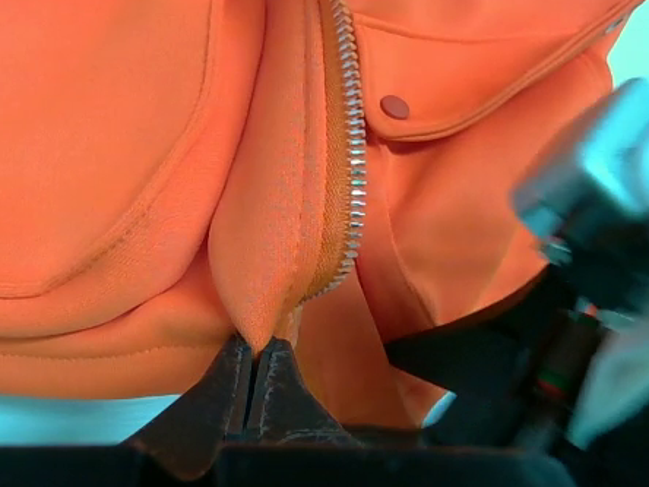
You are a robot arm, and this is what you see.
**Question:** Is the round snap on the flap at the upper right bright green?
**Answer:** No, the round snap is a reddish-brown colour.

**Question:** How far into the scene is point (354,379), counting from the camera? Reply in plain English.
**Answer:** Around 0.262 meters.

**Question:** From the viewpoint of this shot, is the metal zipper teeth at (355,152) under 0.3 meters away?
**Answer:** Yes.

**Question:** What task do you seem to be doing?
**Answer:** Handling an orange zippered garment

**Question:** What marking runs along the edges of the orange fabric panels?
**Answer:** Lines of stitching run along the edges of the orange fabric panels.

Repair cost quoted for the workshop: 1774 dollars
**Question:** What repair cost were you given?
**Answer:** 1774 dollars

